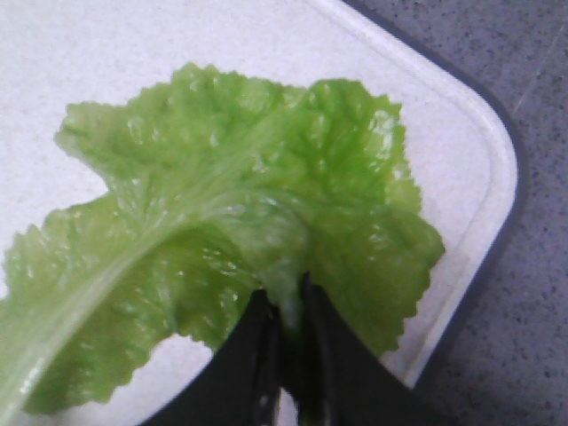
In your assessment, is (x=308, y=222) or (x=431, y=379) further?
(x=431, y=379)

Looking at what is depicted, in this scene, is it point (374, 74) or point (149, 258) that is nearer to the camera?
point (149, 258)

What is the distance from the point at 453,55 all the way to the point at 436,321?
11.0cm

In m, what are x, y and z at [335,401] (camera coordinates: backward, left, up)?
(-0.066, -0.008, -0.030)

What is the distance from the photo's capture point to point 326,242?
0.129 metres

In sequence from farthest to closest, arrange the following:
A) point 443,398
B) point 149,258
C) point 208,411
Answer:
1. point 443,398
2. point 149,258
3. point 208,411

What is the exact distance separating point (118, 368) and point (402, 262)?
90mm

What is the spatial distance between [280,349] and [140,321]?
0.200 ft

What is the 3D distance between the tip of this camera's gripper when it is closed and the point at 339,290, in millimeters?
19

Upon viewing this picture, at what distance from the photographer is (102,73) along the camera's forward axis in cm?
15.4

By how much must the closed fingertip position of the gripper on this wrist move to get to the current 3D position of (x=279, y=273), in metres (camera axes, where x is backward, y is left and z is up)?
(0.006, 0.004, 0.014)

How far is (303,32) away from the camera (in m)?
0.170

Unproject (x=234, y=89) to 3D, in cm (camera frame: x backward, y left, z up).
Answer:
(-15.5, 1.6, 4.0)

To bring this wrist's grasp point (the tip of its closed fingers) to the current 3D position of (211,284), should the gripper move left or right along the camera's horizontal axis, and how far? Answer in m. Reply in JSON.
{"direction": "left", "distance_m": 0.023}

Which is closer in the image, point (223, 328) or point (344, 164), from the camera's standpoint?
point (223, 328)

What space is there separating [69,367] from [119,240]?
0.037 metres

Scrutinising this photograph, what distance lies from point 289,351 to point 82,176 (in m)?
0.092

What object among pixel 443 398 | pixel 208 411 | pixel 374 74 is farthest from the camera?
pixel 374 74

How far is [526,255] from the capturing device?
0.546ft

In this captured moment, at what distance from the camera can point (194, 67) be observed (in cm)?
15.8

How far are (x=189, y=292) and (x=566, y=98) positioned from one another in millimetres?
176

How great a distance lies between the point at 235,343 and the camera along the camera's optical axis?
87mm

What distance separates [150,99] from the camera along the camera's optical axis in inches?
5.93

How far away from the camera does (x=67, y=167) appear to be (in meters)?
0.144

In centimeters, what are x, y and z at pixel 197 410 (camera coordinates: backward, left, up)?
(-6.5, 1.2, -3.0)

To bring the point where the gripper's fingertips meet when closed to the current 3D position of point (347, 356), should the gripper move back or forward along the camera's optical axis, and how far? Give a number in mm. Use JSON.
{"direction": "back", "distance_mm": 37}

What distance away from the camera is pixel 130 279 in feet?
0.415
